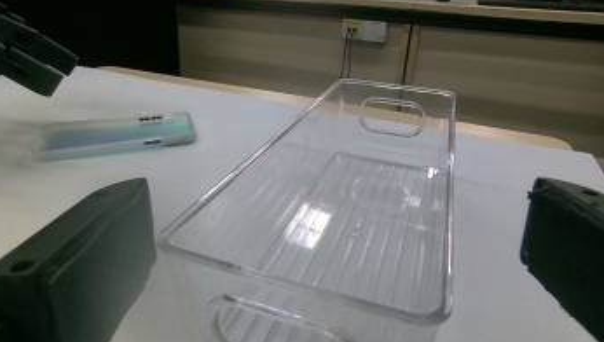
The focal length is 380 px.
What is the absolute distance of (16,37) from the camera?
14.10 inches

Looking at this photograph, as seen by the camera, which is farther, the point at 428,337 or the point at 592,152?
the point at 592,152

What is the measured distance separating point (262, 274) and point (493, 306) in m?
0.150

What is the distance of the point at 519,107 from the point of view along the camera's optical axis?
142.8 cm

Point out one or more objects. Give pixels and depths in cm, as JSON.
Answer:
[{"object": "phone case", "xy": [112, 142], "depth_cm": 36.9}]

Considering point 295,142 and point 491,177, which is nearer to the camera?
point 295,142

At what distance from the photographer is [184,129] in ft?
1.318

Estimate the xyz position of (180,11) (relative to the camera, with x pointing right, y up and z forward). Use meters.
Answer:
(-0.544, 0.717, 1.685)

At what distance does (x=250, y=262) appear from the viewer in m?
0.219

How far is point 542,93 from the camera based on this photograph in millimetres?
1380

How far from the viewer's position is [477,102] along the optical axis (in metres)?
1.471

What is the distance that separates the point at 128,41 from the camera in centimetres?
140.9

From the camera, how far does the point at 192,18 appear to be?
1683mm

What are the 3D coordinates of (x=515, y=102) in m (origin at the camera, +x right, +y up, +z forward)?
(0.810, 0.262, 1.425)

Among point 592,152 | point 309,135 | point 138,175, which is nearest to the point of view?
point 309,135

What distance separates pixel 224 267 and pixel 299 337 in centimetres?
7.7

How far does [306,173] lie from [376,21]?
1.284m

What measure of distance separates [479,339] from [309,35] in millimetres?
1504
